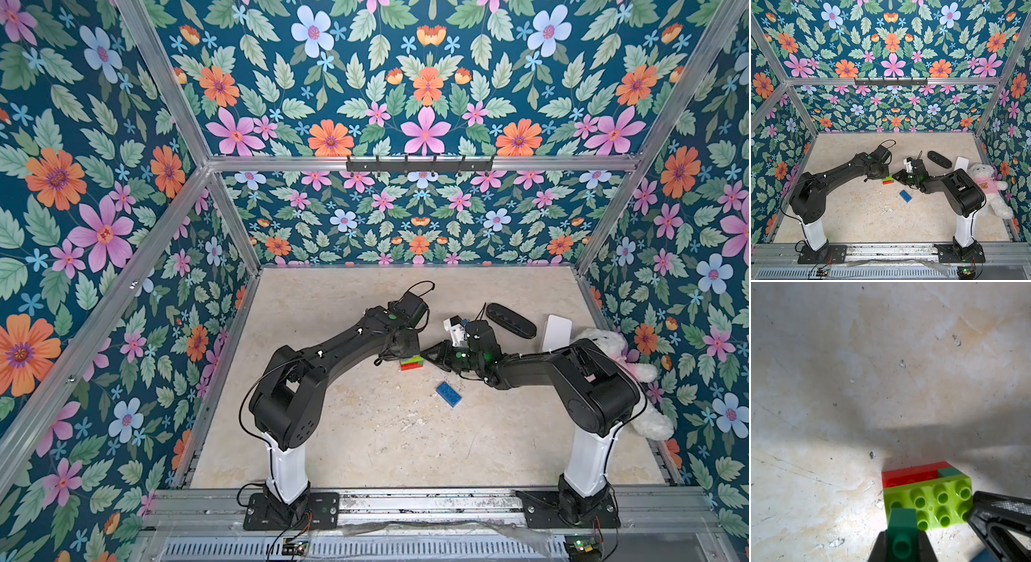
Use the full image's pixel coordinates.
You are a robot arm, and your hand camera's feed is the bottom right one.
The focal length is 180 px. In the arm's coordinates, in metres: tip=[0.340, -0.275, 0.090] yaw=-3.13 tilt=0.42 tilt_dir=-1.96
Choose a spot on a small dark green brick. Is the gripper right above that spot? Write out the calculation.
Small dark green brick: pixel (902, 519)
Going straight down, the gripper lands at: (898, 514)
Offset right in the image ~ -0.002 m
Offset up in the image ~ 0.012 m, ignoring height (the point only appears below the landing spot because of the viewpoint)
Image right, in the arm's axes = (cos(yaw), sin(yaw)) = (cos(-3.13), sin(-3.13)) = (-1.000, -0.012)
Image up, in the arm's axes = (-sin(yaw), cos(yaw)) = (0.012, -1.000)
Move = offset right * image right + offset up * image up = -0.002 * (-1.000, -0.012) + 0.012 * (0.012, -1.000) = (0.002, -0.012) m
Target = tip + move = (0.340, -0.275) + (0.002, -0.012) = (0.342, -0.287) m
Length of the move = sqrt(0.002**2 + (-0.012)**2) = 0.012 m
Lined up (within 0.02 m)? 0.012 < 0.02, so yes
